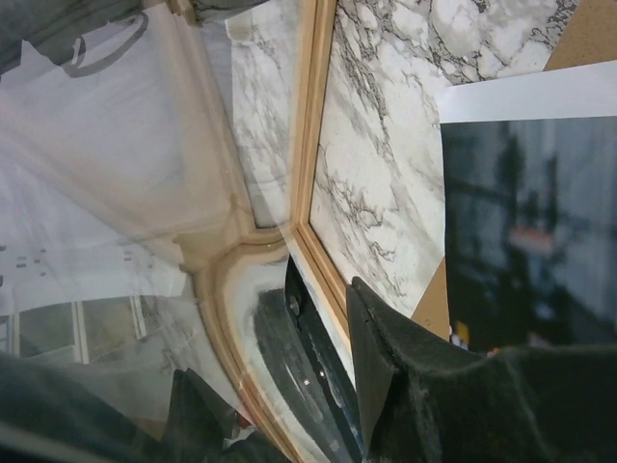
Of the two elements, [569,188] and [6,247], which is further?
[6,247]

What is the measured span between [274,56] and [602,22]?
329mm

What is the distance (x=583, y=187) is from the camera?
0.443 feet

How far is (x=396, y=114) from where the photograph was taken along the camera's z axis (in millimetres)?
233

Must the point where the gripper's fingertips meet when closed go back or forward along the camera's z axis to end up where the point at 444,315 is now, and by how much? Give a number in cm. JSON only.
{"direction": "forward", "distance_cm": 8.2}

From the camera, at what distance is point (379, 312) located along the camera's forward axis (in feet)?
0.337

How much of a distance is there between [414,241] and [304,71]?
0.521 ft

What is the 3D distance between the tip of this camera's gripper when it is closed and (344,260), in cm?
21.6

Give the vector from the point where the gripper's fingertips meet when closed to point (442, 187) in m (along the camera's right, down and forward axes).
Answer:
(0.079, -0.046, 0.063)

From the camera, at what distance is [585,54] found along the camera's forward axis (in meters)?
0.124

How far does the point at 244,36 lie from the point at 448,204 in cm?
35.7

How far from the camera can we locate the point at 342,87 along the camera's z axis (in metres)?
0.284

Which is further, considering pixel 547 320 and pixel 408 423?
pixel 547 320

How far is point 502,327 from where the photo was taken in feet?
0.620

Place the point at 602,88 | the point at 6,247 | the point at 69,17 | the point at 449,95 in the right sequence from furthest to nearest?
1. the point at 6,247
2. the point at 69,17
3. the point at 449,95
4. the point at 602,88

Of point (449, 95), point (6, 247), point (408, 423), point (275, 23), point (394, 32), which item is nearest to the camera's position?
point (408, 423)

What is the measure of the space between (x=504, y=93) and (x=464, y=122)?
0.026m

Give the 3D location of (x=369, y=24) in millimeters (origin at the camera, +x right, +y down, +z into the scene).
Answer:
(36, -131, 234)

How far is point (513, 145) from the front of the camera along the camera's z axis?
15.7cm

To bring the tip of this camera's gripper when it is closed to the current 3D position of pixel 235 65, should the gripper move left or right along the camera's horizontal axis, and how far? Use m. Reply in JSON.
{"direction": "left", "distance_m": 0.103}

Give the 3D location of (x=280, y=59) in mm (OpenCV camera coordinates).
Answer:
(-32, -178, 382)

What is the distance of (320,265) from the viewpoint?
0.390 metres

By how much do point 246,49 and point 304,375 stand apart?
1.520ft

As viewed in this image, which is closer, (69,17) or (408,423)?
(408,423)

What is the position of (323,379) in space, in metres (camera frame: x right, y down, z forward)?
(0.016, 0.201, 0.521)

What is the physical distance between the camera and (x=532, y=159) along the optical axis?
0.151m
